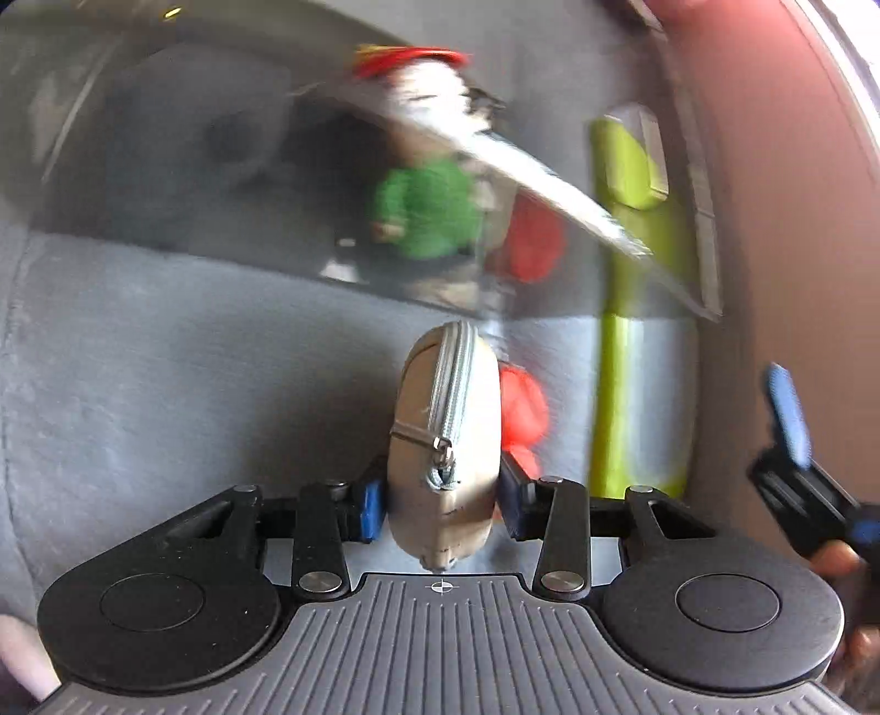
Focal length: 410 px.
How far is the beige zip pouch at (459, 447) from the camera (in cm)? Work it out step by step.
Real size ≈ 3.2 cm
Edge pixels: (389, 441), (500, 451)
Size in pixels = sqrt((500 - 389)^2 + (451 - 441)^2) = 111 px
Depth = focal length * real size / size in pixels = 410 * 3.2 / 111 = 11.8 cm
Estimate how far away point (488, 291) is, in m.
0.222
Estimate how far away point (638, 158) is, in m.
0.289
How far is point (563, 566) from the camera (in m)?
0.066
